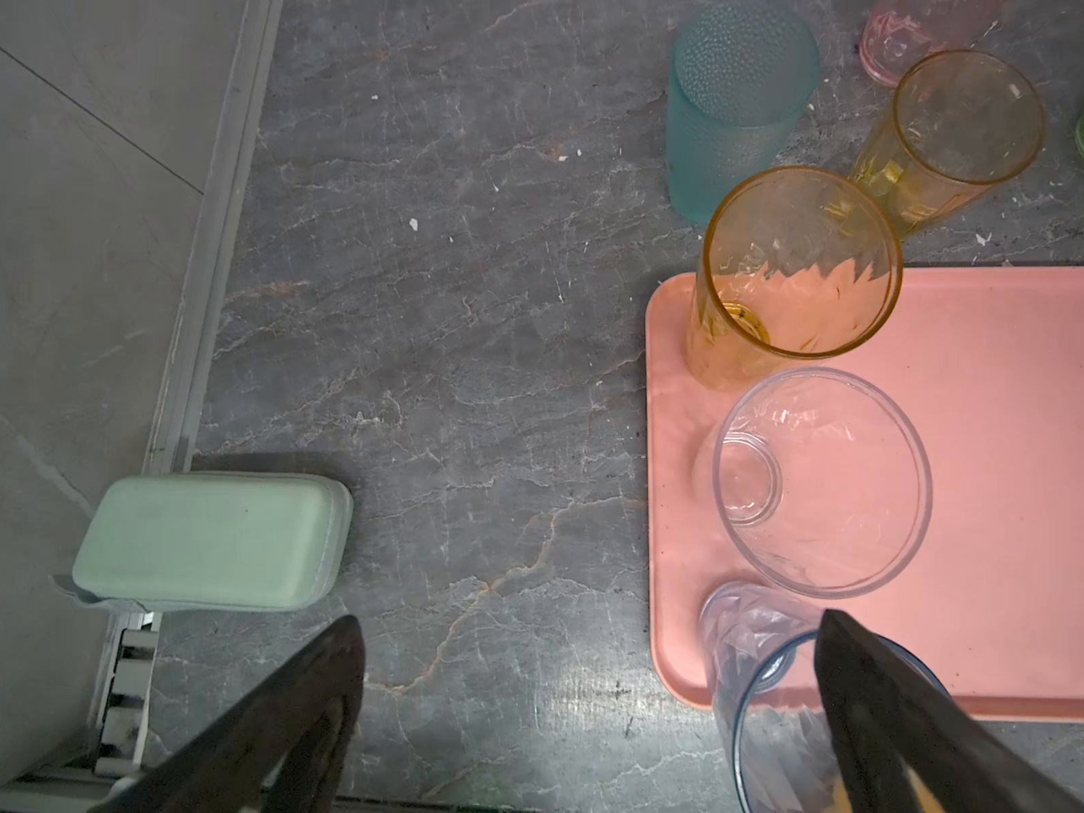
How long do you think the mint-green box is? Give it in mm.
Estimated 172 mm.

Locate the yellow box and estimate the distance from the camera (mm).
The camera can't see the yellow box from here.

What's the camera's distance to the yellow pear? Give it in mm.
The camera can't see the yellow pear from here.

